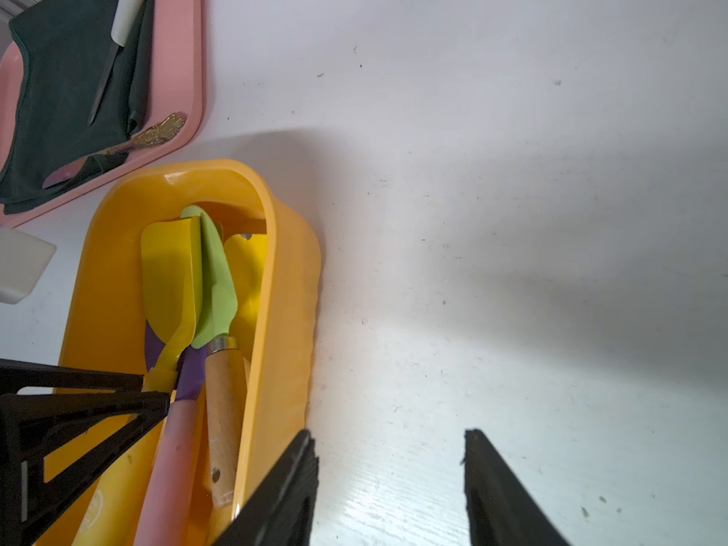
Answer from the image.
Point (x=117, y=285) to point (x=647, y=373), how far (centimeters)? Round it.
Approximately 33 centimeters.

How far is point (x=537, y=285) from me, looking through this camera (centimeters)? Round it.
That's 16 centimeters.

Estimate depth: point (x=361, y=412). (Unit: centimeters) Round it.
19 centimeters or so.

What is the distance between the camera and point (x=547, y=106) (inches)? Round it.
Maybe 7 inches.

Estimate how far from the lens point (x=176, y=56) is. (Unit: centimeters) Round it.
Estimated at 32 centimeters.

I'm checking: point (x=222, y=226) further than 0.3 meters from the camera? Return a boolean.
False

